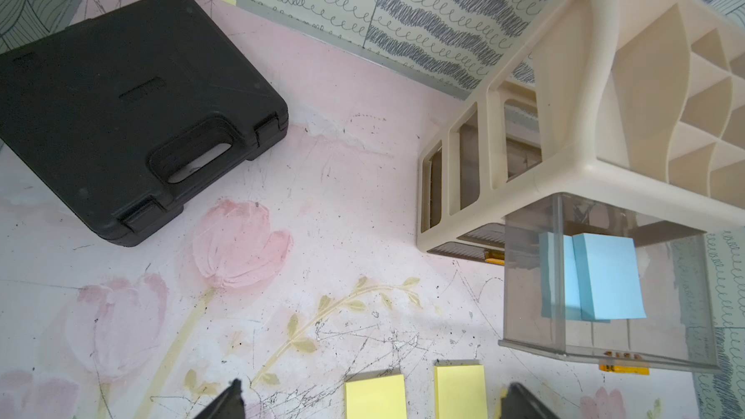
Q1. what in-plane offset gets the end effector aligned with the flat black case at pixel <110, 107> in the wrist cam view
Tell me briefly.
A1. Translate 0.258 m left and 0.075 m up.

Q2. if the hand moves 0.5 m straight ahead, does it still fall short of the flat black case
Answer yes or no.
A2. No

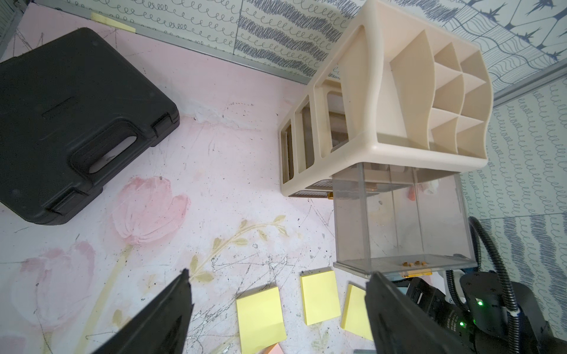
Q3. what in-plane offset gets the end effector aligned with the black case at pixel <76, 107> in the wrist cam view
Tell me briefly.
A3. Translate 0.286 m left and 0.038 m up.

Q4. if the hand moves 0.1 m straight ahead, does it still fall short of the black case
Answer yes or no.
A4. Yes

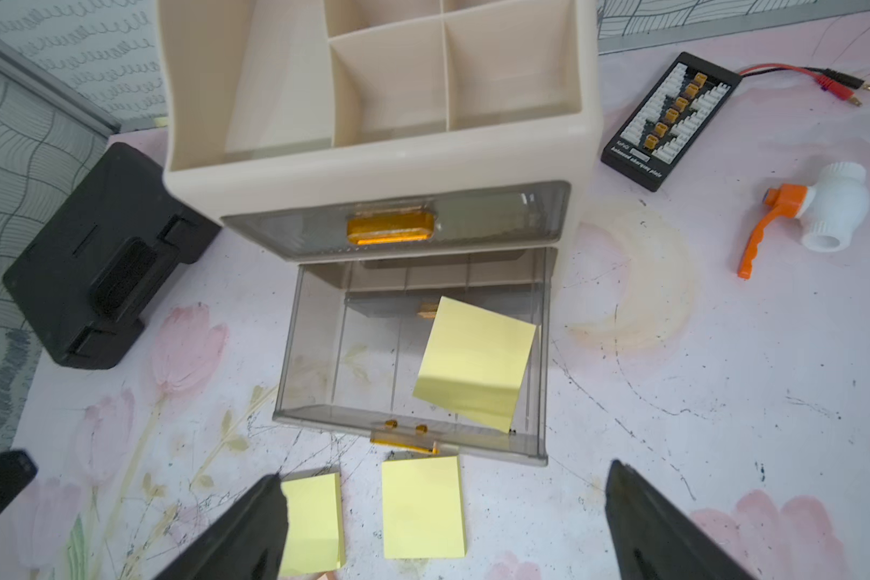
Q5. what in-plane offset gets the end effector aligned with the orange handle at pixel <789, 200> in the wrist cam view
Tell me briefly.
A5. Translate 0.313 m right and 0.006 m up.

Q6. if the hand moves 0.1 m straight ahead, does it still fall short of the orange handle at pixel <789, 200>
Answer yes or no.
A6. Yes

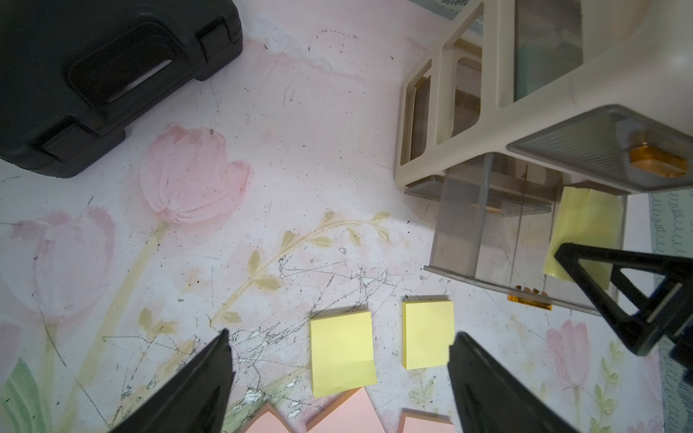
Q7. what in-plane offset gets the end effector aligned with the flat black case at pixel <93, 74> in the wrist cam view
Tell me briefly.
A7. Translate 0.225 m left and 0.092 m up.

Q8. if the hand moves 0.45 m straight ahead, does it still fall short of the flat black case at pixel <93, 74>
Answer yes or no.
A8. No

